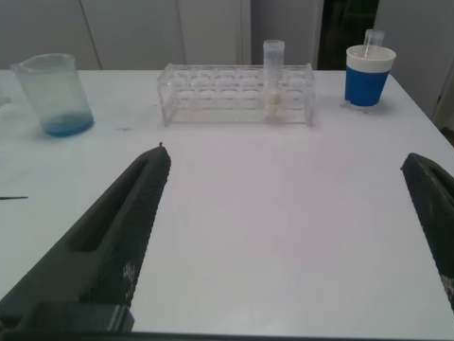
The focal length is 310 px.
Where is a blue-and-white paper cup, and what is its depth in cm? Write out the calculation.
Pixel: (369, 67)
Opposite edges: (346, 75), (386, 77)
Size in the image = √((386 - 346)² + (77 - 75)²) = 40 px
Real size ≈ 6.2 cm
Distance = focal length × real size / size in the image = 310 × 6.2 / 40 = 48.0 cm
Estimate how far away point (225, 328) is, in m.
0.244
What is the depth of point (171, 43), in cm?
133.5
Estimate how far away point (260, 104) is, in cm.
48.4
